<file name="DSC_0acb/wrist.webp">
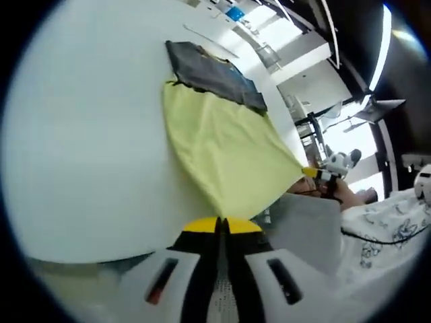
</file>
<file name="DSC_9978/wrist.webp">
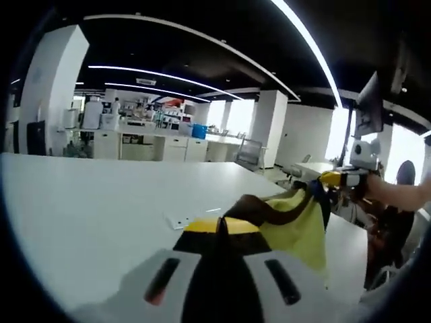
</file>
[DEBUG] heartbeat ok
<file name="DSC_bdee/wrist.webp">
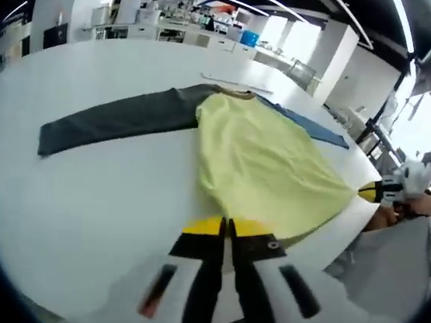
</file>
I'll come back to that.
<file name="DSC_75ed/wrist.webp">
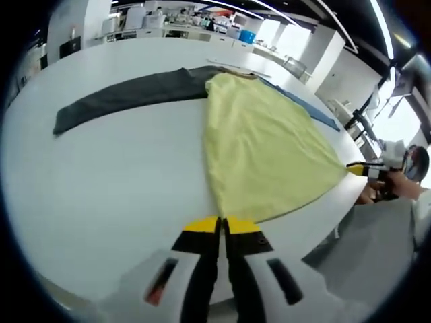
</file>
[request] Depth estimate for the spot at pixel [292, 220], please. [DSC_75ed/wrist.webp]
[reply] 15.6 cm
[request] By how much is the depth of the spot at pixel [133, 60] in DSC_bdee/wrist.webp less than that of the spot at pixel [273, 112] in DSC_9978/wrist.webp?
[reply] 347.2 cm
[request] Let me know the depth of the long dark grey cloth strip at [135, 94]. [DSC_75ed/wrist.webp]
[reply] 21.1 cm
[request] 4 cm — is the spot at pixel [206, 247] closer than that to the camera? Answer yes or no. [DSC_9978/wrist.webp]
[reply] no
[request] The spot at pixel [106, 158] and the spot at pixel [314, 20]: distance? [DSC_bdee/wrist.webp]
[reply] 649.5 cm
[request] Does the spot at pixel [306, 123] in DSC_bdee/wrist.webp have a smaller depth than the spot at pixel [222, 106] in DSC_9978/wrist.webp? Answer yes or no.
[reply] yes
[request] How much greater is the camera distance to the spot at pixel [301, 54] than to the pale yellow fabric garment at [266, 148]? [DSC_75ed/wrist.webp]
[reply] 288.7 cm
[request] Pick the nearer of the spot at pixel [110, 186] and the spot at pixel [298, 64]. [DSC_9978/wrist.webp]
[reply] the spot at pixel [110, 186]
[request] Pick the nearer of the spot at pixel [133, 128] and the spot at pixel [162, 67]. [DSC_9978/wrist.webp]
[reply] the spot at pixel [133, 128]
